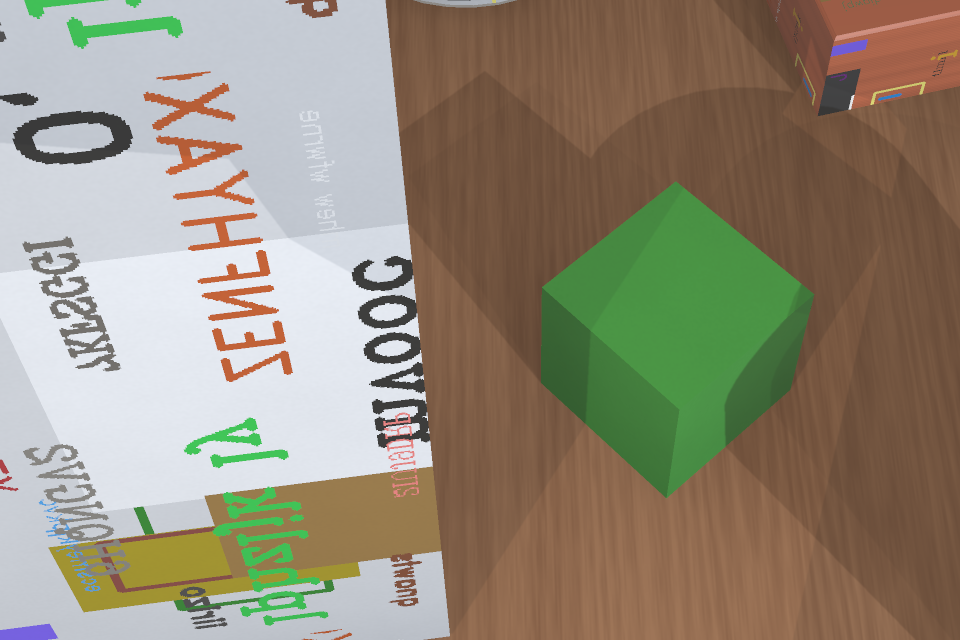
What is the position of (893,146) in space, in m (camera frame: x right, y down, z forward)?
(0.100, -0.042, 0.428)

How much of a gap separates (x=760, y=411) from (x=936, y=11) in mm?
105

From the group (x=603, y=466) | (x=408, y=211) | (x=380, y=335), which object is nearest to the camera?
(x=380, y=335)

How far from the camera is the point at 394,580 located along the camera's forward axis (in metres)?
0.34

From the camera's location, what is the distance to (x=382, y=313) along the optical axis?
0.842 ft

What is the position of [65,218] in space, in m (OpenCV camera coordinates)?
(-0.053, -0.013, 0.228)

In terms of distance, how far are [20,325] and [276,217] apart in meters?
0.04

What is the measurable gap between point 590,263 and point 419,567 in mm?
75

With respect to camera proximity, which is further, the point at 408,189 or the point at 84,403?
the point at 408,189

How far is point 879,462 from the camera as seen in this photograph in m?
0.38

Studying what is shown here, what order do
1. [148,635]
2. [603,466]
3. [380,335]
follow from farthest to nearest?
[603,466] > [148,635] > [380,335]

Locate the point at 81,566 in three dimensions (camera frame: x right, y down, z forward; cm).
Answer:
(-7.0, 4.4, 31.4)

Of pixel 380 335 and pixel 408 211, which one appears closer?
pixel 380 335

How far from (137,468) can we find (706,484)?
0.14 meters

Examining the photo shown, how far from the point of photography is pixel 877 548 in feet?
1.22

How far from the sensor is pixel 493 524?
377mm

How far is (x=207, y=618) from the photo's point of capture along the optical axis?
34.0 centimetres

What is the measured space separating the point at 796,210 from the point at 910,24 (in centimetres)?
5.0

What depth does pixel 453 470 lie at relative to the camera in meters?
0.38

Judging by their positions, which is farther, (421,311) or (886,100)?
(886,100)

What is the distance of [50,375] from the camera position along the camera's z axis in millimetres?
259

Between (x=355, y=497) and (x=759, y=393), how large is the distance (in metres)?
0.11

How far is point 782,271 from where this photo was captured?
36.3cm
